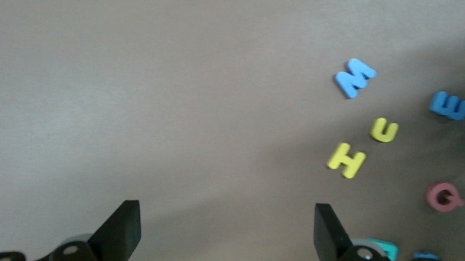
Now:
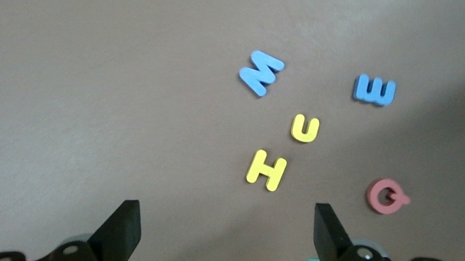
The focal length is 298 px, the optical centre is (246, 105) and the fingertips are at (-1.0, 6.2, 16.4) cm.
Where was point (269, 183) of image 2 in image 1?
[348, 171]
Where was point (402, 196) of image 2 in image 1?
[458, 199]
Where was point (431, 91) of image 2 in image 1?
out of view
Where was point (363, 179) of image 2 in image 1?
[426, 180]
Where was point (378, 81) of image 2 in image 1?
[455, 99]
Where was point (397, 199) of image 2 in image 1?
[453, 201]
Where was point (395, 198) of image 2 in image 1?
[451, 200]
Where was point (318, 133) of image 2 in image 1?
[395, 135]
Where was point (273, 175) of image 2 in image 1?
[352, 166]
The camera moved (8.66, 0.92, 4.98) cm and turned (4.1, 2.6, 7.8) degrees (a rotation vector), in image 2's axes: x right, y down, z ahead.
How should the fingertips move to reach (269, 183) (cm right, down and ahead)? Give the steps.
Match in image 1: (348, 171)
Lens distortion: small
Without the rotation = (348, 171) rotated by (-4.1, -2.6, -7.8) degrees = (344, 179)
Parallax in x = 344 − 269 = 75 px
Pixels from centre = 344 − 246 = 98 px
Depth = (focal length × move right − pixels from centre × move ahead) ÷ parallax = (298 × 8.66 − 98 × 4.98) ÷ 75 = (2580.68 − 488.04) ÷ 75 = 2092.64 ÷ 75 = 27.9 cm
Right of the camera = (x − centre x) × depth ÷ focal length = (269 − 246) × 27.9 ÷ 298 = 2.2 cm
Down from the camera = (y − centre y) × depth ÷ focal length = (183 − 105) × 27.9 ÷ 298 = 7.3 cm
From the fingertips = (right, down, depth) − fingertips = (2.2, 7.3, 27.9) − (-1.0, 6.2, 16.4) = (3.2, 1.1, 11.5) cm
Between the fingers? no
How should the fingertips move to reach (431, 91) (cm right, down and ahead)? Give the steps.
Match in image 1: out of view, so can't triangulate
Estimated depth ≈ 29.3 cm
Right of the camera ≈ 18.5 cm
Down from the camera ≈ -1.4 cm
From the fingertips = (right, down, depth) − fingertips = (18.5, -1.4, 29.3) − (-1.0, 6.2, 16.4) = (19.5, -7.6, 12.9) cm
Between the fingers? no
